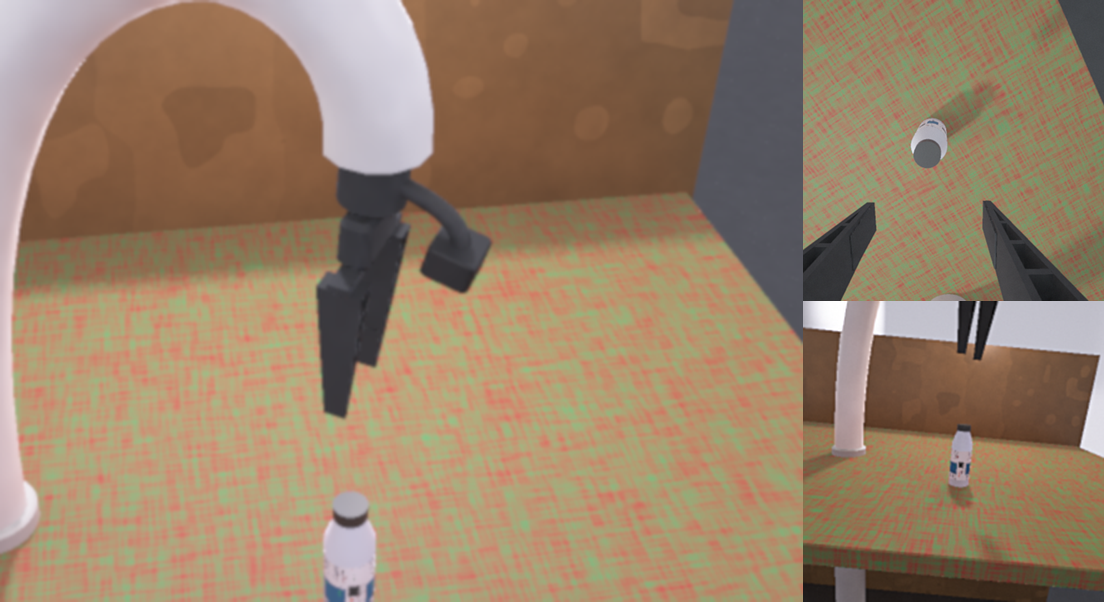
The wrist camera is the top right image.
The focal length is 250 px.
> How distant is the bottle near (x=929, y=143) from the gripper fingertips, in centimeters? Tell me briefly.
Straight-line range from the fingertips to the bottle near (x=929, y=143): 13.3 cm.
